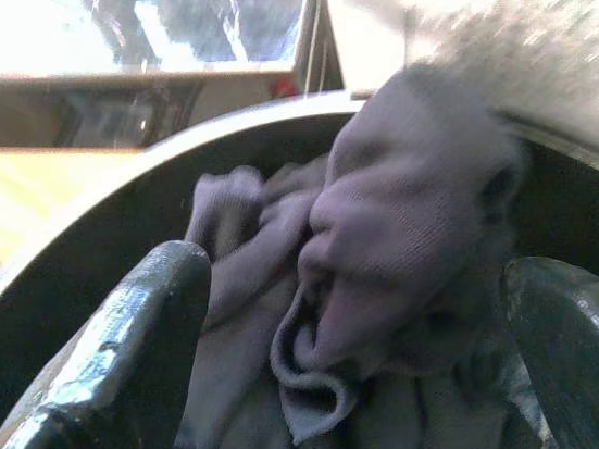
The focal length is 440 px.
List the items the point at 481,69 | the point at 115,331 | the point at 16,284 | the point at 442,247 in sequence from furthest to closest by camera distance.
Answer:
the point at 16,284
the point at 481,69
the point at 442,247
the point at 115,331

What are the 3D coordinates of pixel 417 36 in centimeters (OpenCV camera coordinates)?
(4.2, -6.7, 15.6)

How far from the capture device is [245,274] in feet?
0.52

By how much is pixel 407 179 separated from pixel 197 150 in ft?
0.42

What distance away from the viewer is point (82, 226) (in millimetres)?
213

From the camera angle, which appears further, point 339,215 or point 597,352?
point 339,215

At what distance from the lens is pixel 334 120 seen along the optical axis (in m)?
0.19

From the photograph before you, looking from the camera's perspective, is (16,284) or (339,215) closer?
(339,215)

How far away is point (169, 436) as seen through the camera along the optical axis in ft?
0.25

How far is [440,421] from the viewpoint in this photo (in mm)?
142

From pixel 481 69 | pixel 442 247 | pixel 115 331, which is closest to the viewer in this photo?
pixel 115 331

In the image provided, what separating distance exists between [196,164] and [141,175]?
0.085 feet

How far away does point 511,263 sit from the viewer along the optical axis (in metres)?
0.10

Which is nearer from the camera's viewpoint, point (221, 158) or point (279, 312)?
point (279, 312)

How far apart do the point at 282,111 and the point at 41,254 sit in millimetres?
129

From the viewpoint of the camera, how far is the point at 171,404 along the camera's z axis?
0.253 ft

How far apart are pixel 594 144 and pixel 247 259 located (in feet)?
0.40

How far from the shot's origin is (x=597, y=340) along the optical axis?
68 millimetres

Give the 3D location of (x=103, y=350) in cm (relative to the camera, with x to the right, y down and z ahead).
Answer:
(-2.7, 1.8, 6.2)

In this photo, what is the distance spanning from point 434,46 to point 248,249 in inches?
3.81

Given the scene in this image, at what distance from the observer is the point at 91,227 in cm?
21.6

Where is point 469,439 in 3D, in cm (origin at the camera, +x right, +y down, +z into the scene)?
(5.5, 7.0, 14.2)

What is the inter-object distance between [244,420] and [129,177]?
4.94 inches
